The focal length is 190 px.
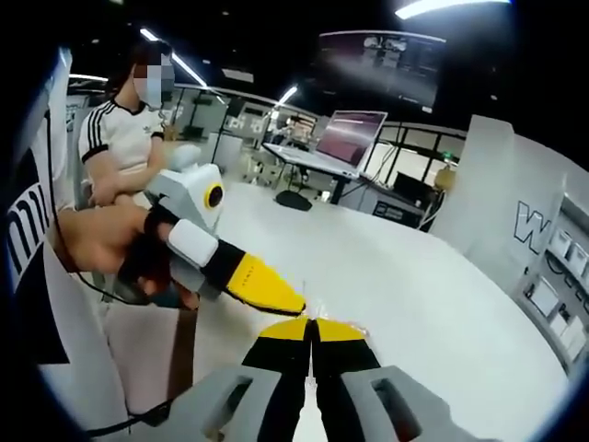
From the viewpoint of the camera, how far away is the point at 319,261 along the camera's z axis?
32.1cm

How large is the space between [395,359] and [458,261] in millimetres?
773

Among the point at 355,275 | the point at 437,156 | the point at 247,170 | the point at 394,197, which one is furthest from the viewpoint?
the point at 247,170

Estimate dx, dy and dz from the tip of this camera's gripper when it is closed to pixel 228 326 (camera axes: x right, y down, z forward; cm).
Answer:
(-8.4, 3.6, 2.8)

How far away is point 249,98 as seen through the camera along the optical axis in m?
4.45

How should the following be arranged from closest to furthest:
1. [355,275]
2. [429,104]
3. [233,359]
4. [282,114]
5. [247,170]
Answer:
[233,359] → [355,275] → [429,104] → [247,170] → [282,114]

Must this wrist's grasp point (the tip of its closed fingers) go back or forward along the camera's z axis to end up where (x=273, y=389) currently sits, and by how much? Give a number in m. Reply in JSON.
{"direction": "back", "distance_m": 0.082}

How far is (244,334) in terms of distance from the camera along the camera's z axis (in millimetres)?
154

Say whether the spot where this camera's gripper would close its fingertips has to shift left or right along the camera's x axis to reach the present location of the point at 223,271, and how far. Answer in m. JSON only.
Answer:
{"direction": "left", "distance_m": 0.061}

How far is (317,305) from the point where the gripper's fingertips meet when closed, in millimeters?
105

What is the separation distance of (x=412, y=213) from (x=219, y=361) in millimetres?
2751

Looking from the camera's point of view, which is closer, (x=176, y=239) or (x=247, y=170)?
(x=176, y=239)

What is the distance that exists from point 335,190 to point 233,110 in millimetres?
3049

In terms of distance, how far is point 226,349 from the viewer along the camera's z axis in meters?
0.13

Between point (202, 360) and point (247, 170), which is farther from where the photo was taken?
point (247, 170)

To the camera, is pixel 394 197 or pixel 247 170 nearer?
pixel 394 197

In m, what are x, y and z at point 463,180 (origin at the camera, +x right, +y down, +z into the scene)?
(2.212, -0.695, 2.003)

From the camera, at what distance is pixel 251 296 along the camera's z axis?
4.13 inches

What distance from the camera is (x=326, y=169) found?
548 millimetres

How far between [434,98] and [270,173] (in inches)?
160.68

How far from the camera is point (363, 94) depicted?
0.55 m

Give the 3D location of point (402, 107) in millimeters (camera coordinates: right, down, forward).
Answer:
(308, -391, 474)

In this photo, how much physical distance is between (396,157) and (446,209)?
2294 mm

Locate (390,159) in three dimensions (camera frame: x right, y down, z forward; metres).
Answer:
(2.046, -1.686, 4.177)

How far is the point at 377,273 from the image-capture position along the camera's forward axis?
34.7cm

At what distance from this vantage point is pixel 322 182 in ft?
9.44

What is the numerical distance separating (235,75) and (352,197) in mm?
4368
